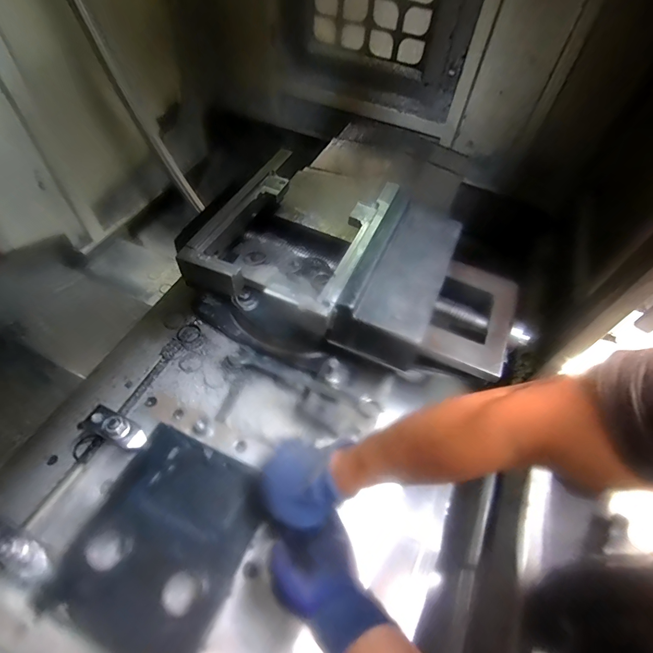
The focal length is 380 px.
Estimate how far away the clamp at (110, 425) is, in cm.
54.8
